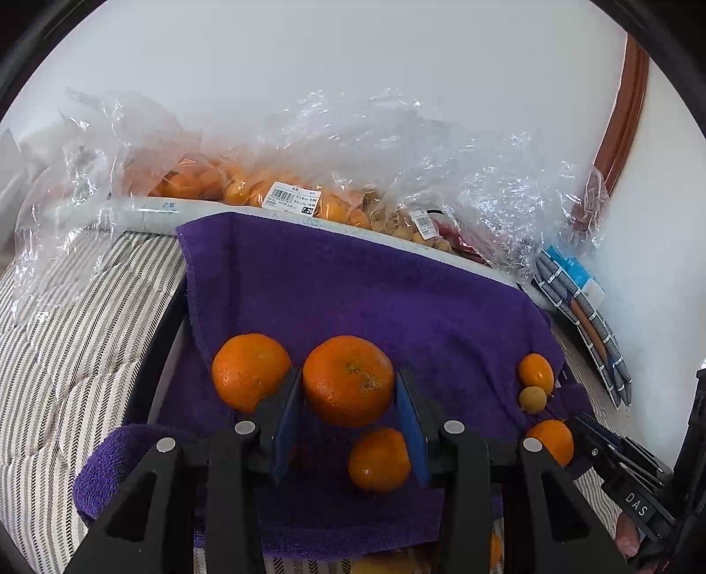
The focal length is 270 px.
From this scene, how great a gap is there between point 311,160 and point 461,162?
0.654 feet

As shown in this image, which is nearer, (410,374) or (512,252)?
(410,374)

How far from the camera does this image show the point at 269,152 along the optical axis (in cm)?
27.2

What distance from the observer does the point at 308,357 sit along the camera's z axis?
0.375 feet

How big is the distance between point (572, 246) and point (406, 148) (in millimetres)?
254

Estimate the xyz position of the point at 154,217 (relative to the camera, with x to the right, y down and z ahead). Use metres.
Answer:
(-0.169, -0.075, 0.182)

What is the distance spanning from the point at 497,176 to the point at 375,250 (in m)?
0.22

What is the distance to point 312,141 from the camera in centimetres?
28.0

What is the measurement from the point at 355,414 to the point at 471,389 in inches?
4.75

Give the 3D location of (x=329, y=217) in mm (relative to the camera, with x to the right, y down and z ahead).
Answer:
(-19, -87, 262)

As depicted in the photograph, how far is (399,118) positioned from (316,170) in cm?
13.5

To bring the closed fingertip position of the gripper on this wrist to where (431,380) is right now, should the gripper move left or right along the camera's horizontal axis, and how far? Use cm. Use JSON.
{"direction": "right", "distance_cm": 5.8}

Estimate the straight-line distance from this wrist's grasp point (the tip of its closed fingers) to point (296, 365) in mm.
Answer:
38

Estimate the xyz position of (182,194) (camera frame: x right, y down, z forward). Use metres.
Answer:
(-0.166, -0.110, 0.217)

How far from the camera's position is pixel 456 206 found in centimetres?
30.1

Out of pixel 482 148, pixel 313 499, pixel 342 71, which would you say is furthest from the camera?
pixel 482 148

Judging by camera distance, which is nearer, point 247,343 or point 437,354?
point 247,343

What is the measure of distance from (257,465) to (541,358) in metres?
0.24

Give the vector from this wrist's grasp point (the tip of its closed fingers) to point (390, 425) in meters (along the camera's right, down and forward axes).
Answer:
(0.024, 0.035, 0.014)

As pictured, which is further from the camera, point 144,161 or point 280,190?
point 280,190

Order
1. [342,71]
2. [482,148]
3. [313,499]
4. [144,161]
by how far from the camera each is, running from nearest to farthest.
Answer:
[313,499] < [144,161] < [342,71] < [482,148]

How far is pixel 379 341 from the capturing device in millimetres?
188

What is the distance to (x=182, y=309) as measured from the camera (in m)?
0.13

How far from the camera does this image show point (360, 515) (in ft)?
0.33

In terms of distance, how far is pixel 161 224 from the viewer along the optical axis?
7.42 inches

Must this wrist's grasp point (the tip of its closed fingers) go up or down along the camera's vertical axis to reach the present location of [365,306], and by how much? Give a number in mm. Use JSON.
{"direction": "up", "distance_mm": 33}

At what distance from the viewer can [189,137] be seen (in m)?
0.24
